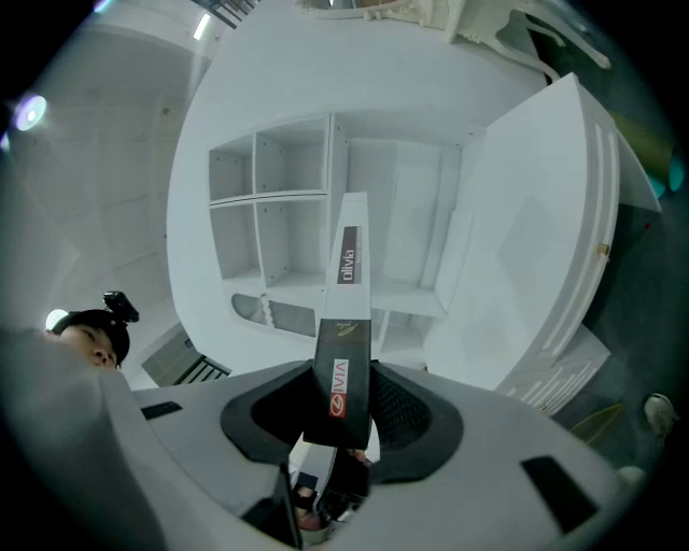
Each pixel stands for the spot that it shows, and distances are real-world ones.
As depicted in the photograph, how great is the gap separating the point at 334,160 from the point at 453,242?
56.2 centimetres

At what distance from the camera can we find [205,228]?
96.5 centimetres

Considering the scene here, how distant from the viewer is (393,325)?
909mm

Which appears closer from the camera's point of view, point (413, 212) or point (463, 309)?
point (463, 309)

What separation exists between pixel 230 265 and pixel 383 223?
85.8 centimetres

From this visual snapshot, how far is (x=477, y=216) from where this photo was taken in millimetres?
432

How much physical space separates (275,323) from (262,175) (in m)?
0.709

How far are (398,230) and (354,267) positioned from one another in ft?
2.275

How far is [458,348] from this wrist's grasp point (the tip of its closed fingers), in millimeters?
545

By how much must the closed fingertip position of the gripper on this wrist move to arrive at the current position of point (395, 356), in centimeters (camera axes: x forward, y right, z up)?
(62.0, 25.4, -34.2)

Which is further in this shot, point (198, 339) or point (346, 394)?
point (198, 339)

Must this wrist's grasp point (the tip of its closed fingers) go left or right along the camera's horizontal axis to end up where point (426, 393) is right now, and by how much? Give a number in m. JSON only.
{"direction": "right", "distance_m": 0.043}

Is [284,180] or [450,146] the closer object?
[450,146]

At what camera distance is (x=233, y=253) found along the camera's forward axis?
817mm

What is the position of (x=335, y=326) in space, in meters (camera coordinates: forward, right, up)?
(0.106, -0.006, -0.034)

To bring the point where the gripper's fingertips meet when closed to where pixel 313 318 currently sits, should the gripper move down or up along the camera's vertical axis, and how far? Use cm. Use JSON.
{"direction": "down", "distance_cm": 14.3}

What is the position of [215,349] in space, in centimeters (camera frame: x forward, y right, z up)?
(165.4, -164.8, -93.8)

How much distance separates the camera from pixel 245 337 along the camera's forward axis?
1308 mm

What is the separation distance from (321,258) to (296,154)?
0.553 metres

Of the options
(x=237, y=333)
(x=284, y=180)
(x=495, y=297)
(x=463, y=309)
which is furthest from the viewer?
(x=237, y=333)

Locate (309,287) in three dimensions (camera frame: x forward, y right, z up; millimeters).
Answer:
(750, -166, -56)

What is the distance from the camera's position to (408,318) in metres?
0.886

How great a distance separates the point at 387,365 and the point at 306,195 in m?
0.574

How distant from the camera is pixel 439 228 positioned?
2.207ft

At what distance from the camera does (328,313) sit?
0.357 ft

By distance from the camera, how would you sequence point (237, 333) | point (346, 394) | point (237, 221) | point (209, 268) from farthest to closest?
point (237, 333) > point (209, 268) > point (237, 221) > point (346, 394)

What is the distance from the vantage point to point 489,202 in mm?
362
